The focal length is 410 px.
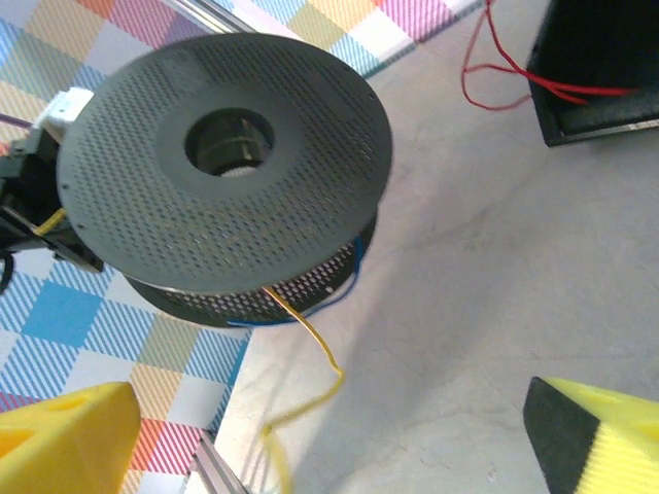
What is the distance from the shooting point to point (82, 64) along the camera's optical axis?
0.66m

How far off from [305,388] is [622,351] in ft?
1.22

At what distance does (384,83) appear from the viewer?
2.269 ft

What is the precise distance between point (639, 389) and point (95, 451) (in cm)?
29.0

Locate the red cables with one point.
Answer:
(530,76)

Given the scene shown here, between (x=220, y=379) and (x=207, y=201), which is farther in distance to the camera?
(x=220, y=379)

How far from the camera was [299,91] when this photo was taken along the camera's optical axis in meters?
0.26

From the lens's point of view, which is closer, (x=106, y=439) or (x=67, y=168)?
(x=106, y=439)

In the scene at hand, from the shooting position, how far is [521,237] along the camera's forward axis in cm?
35.0

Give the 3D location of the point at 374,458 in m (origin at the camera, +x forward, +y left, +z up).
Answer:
(0.390, -0.048, -0.204)

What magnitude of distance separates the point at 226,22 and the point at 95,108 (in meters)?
0.61

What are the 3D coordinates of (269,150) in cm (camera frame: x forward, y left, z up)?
(26.9, 3.7, 6.5)

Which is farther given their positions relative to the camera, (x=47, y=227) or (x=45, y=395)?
(x=45, y=395)

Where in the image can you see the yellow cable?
(339,372)

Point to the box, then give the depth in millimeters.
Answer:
[608, 72], 339 millimeters

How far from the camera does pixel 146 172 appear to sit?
9.10 inches

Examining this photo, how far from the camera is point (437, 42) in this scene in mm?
597

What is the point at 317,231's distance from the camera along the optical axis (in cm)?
21.7

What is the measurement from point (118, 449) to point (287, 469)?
46.7cm

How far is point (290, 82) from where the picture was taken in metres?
0.26
